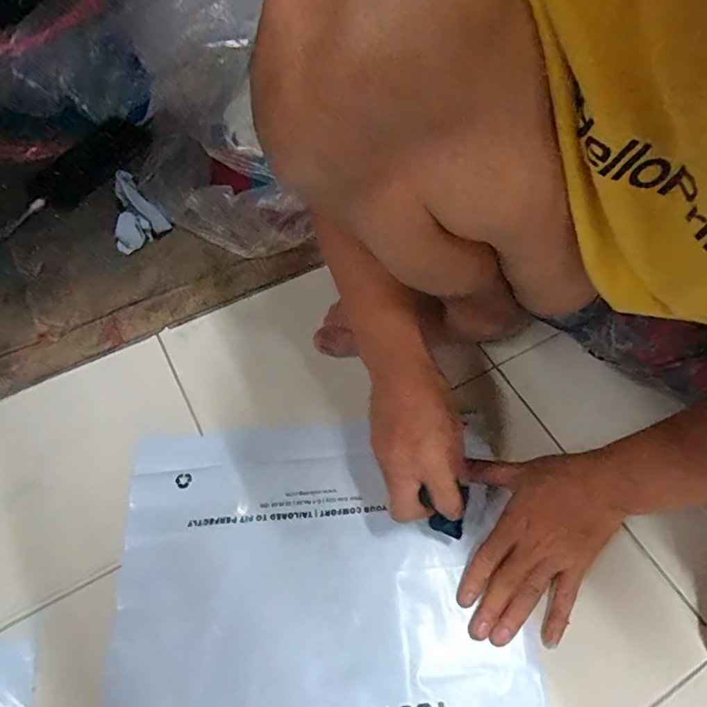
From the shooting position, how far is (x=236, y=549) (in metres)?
0.438

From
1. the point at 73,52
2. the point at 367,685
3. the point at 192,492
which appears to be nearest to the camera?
the point at 367,685

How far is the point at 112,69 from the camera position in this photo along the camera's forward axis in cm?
70.5

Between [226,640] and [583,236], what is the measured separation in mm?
392

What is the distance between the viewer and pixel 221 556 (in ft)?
1.426

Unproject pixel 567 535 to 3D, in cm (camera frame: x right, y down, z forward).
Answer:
(17.4, 14.8, 41.2)

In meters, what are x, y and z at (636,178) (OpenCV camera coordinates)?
(0.120, -0.075, 0.216)

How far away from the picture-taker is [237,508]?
45.4 centimetres

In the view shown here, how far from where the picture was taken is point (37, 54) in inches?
24.81

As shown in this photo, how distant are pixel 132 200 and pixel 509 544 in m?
0.545

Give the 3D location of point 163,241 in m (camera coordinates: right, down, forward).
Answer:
(-0.225, -0.133, 0.601)

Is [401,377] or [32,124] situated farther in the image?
[32,124]

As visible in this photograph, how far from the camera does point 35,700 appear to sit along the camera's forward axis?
392 mm

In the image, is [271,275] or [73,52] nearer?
[271,275]

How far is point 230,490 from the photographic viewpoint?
461 mm

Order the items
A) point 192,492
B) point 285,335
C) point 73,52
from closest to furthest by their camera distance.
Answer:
point 192,492 → point 285,335 → point 73,52

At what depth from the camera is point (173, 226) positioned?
60.5 centimetres

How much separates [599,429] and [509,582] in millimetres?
318

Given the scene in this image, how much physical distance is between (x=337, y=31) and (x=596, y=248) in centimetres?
17.1

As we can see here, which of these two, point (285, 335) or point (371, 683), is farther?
point (285, 335)

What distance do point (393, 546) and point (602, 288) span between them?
0.275 m

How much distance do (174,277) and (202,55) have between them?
0.287 m

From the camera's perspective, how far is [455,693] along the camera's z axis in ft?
1.281
